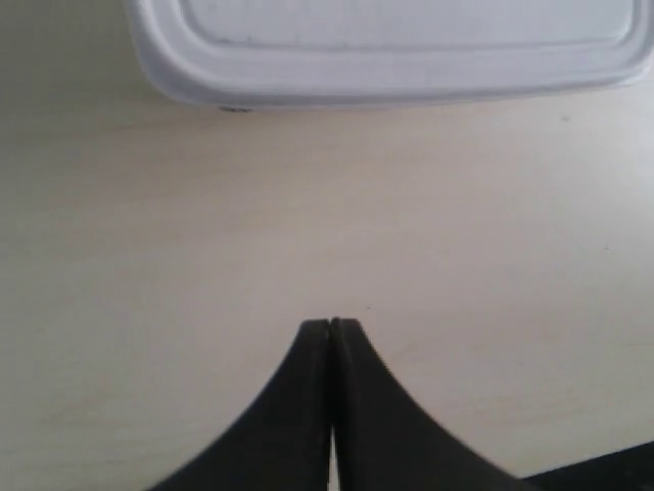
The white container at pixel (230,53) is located 9 centimeters from the end effector's fingertips.
